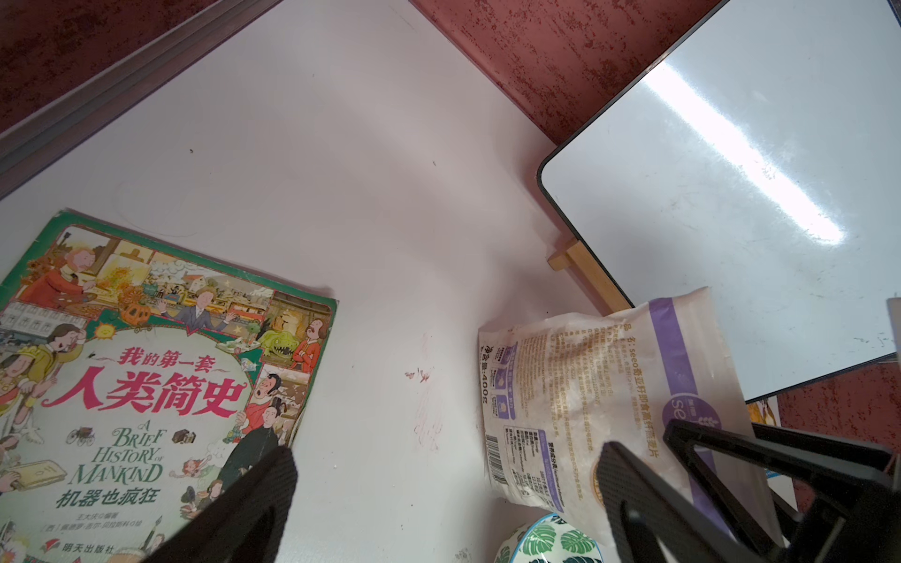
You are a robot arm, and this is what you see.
If this picture were projected onto a translucent screen, which side would the history picture book be on for someone watching from behind it: right or left? -> right
Would it be wrong to say the gripper is to the left of the history picture book in the wrist camera image? -> yes
